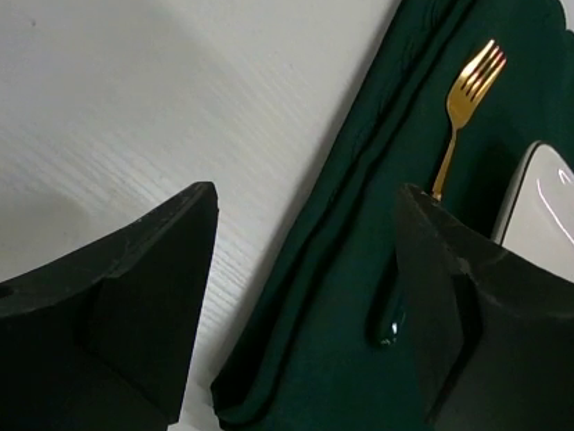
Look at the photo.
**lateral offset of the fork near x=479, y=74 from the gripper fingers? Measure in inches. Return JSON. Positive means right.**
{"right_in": 3.7}

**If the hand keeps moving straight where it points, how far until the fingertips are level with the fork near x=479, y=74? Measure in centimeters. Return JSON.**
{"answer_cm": 15.7}

